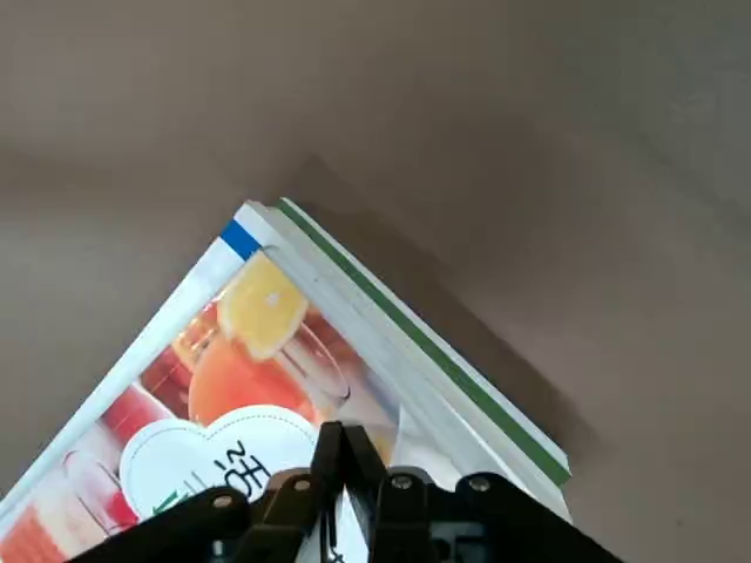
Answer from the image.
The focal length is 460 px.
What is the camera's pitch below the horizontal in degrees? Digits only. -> 78
